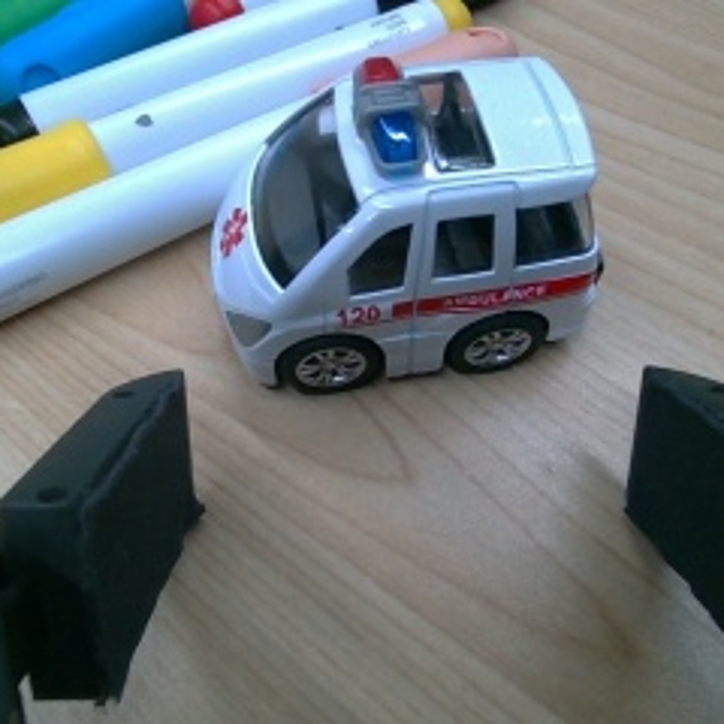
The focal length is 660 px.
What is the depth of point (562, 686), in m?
0.09
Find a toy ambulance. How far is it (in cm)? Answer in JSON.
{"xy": [417, 227], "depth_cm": 7.9}
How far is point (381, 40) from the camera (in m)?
0.14
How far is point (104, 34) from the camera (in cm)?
14.6
